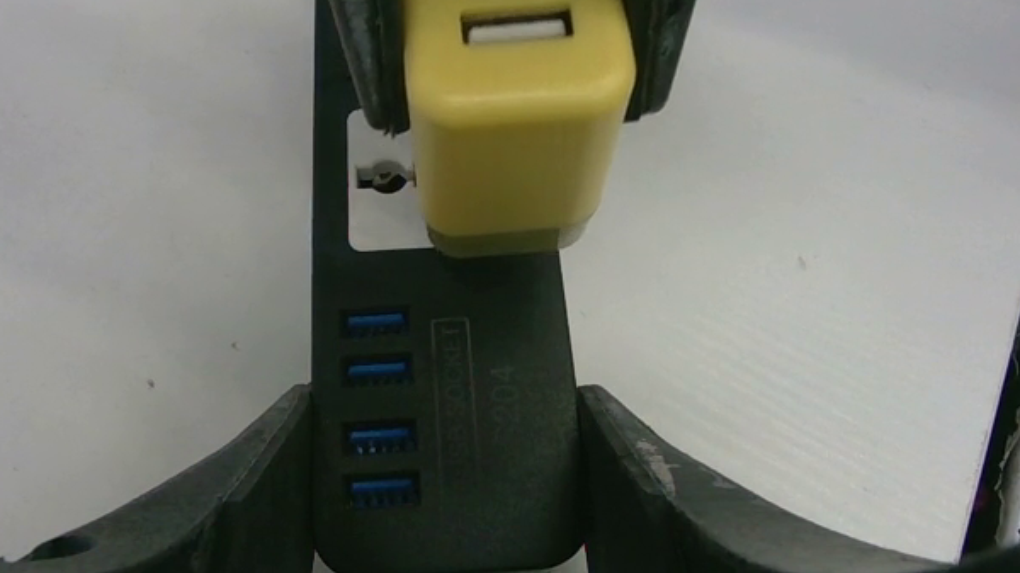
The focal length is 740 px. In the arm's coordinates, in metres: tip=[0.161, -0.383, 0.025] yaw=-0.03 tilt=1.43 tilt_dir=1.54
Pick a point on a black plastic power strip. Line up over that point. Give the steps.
Black plastic power strip: pixel (505, 470)
Where the gripper would land: (454, 402)
Offset right in the picture ≈ 0.010 m
Offset up in the picture ≈ -0.020 m
Picture right, in the arm's axes = (cos(yaw), sin(yaw)) = (cos(-0.03), sin(-0.03)) = (1.000, -0.030)
Picture up, in the arm's axes = (-sin(yaw), cos(yaw)) = (0.030, 1.000)
Move = offset right × picture right + offset up × picture up = 0.010 × (1.000, -0.030) + (-0.020) × (0.030, 1.000) = (0.009, -0.020) m
Target = tip + move = (0.161, -0.383) + (0.009, -0.020) = (0.170, -0.403) m
Length of the move = √(0.009² + (-0.020)²) = 0.022 m
Lined up already (within 0.02 m)? 0.022 ≥ 0.02, so no
